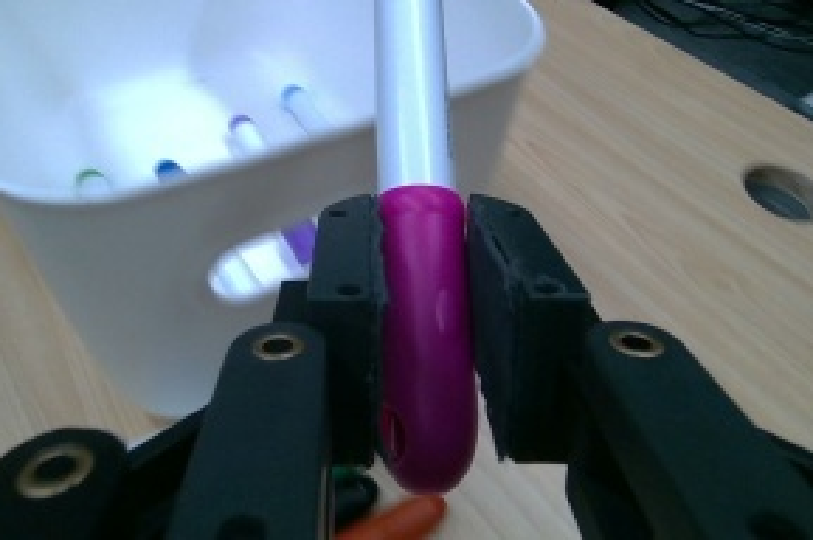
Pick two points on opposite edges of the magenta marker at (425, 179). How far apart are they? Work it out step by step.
Physical size ≈ 1.2 cm
Endpoints: (377, 180), (453, 179)
Size in pixels = √((453 − 377)² + (180 − 179)²) = 76 px
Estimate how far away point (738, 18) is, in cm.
176.7
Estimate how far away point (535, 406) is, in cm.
7.2
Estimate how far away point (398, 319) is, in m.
0.088
